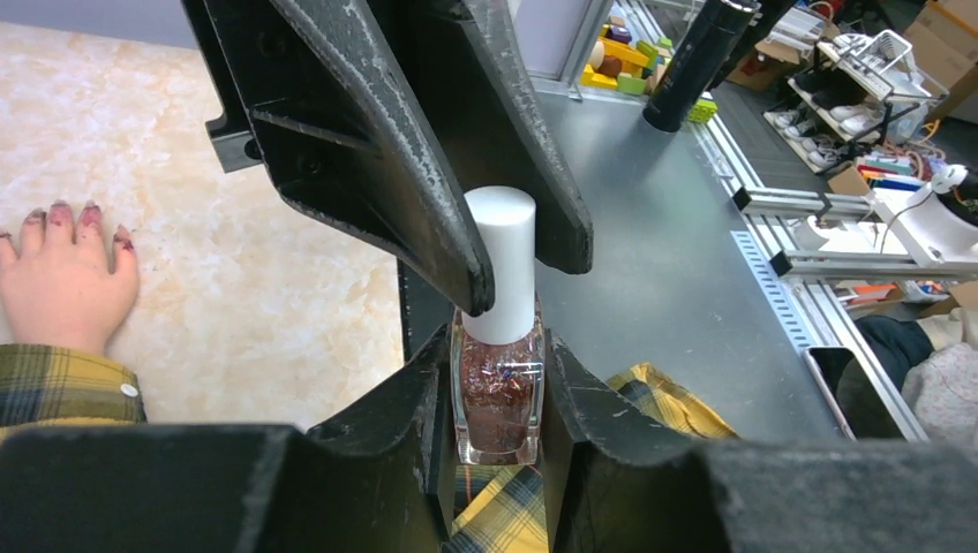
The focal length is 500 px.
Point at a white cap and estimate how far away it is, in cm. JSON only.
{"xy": [501, 259], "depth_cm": 9.5}
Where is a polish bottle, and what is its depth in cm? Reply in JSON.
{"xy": [498, 404], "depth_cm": 11.2}
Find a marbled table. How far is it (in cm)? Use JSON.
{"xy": [255, 265], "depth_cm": 48.2}
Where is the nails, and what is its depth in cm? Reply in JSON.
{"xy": [58, 214], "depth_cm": 42.7}
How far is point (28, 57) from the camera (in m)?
0.56
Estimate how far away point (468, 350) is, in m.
0.11
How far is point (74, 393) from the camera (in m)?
0.33
